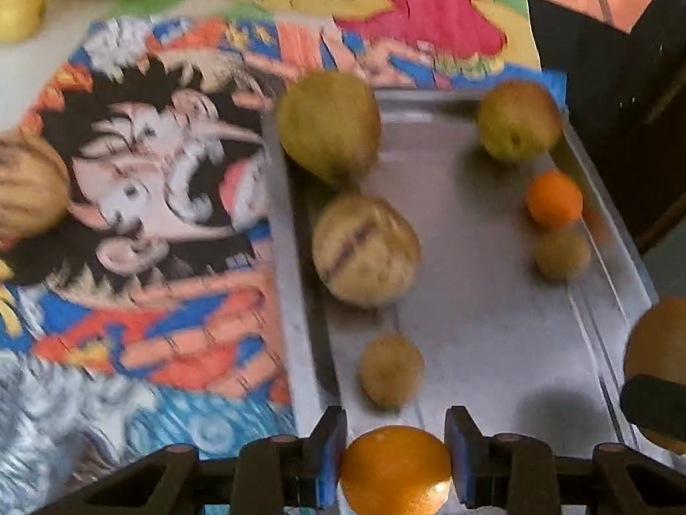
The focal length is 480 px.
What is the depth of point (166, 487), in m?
0.07
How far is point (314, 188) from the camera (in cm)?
24.5
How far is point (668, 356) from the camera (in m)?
0.16
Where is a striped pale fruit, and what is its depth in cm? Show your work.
Pixel: (364, 249)
Opposite edges: (322, 210), (404, 292)
Size in pixels = sqrt((404 - 322)**2 + (292 - 210)**2) = 116 px
True size ~ 5.0 cm
Depth = focal length * true size / size in pixels = 480 * 5.0 / 116 = 20.7 cm
